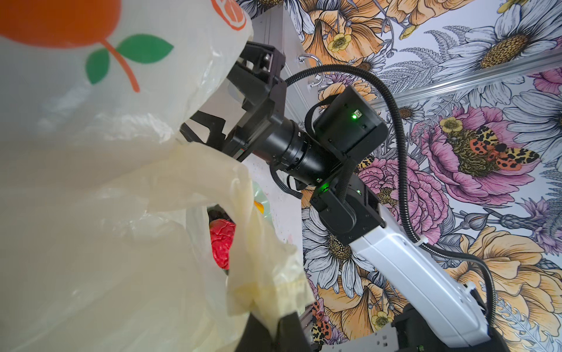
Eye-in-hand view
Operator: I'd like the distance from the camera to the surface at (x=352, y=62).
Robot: Looking through the camera, the surface at (x=352, y=62) is about 65.2cm away.
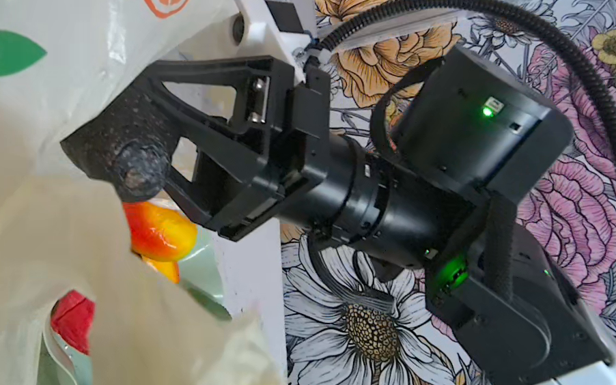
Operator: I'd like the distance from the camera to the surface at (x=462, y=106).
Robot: Looking through the camera, the surface at (x=462, y=106) is about 25.2cm away.
